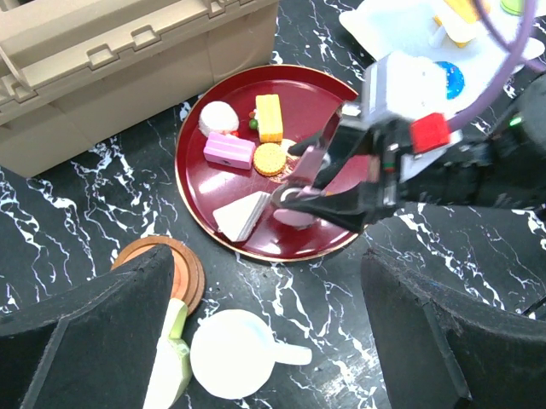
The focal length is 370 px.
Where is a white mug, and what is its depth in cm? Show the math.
Pixel: (236, 351)
Edge pixels: (224, 310), (263, 383)
Size in the image = √((263 − 224)² + (383 − 310)²) = 83 px
True size ≈ 8.3 cm
Depth = focal length × true size ÷ size in the image = 370 × 8.3 ÷ 83 = 37.0 cm
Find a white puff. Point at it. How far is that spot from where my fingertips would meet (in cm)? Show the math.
Where the fingertips would meet: at (265, 252), depth ≈ 14.9 cm
White puff: at (218, 117), depth ≈ 52.7 cm
Forward = object depth − fingertip depth = 52.7 − 14.9 = 37.8 cm
Right of the fingertips ≈ -7.3 cm
Down from the fingertips ≈ -14.8 cm
Total distance = √(forward² + right² + down²) = √(37.8² + (-7.3)² + (-14.8)²) = 41.2 cm
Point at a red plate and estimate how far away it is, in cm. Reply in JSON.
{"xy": [213, 183], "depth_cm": 52.5}
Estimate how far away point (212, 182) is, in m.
0.525
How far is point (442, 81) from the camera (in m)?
0.219
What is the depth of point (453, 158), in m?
0.265
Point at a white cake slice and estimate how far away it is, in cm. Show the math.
Pixel: (236, 216)
Edge pixels: (219, 229), (263, 210)
Size in the image = √((263 − 219)² + (229 − 210)²) = 48 px
True size ≈ 6.1 cm
Depth = focal length × true size ÷ size in the image = 370 × 6.1 ÷ 48 = 47.0 cm
